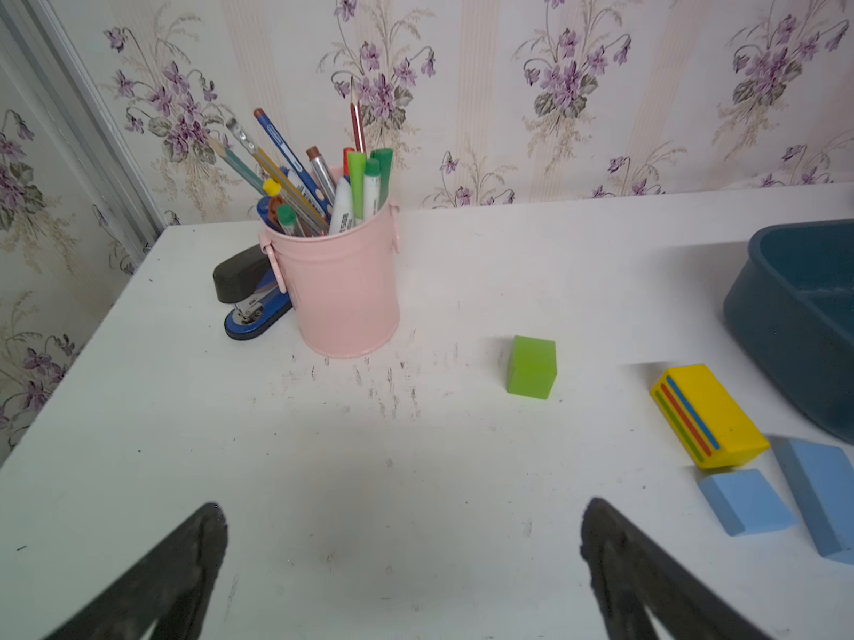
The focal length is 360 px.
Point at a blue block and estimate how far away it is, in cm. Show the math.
Pixel: (750, 510)
Opposite edges: (719, 519), (771, 487)
Size in the image = sqrt((771 - 719)^2 + (519 - 487)^2) = 61 px
Real size ≈ 3.4 cm
Distance from the camera = focal length * real size / size in the image = 360 * 3.4 / 61 = 20.1 cm
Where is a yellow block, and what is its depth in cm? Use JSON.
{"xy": [718, 434], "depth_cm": 21.4}
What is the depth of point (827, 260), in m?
0.304
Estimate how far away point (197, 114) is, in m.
0.388
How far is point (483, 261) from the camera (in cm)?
38.0
